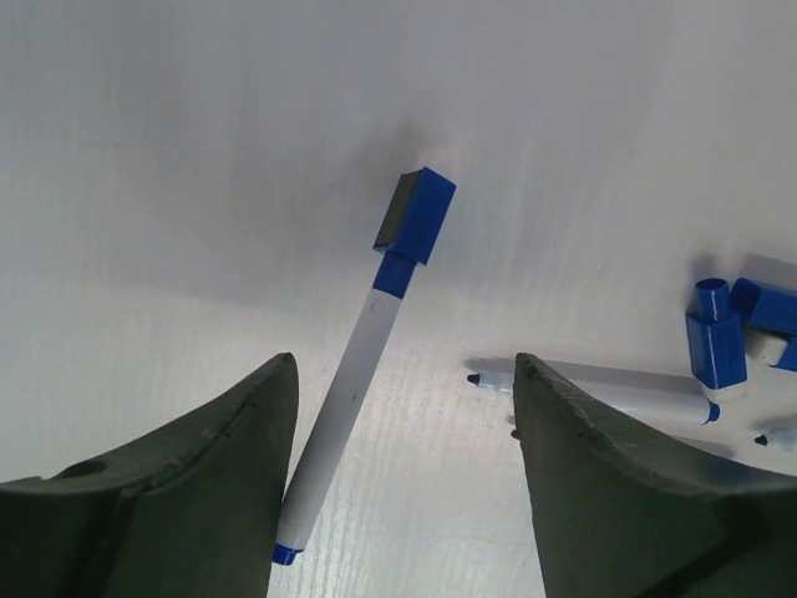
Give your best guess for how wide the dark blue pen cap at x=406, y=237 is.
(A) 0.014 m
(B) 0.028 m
(A)

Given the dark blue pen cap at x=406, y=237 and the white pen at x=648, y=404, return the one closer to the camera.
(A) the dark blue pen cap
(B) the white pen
(A)

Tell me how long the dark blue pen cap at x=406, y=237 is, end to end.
0.023 m

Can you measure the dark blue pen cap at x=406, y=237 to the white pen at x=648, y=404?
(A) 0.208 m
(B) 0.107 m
(B)

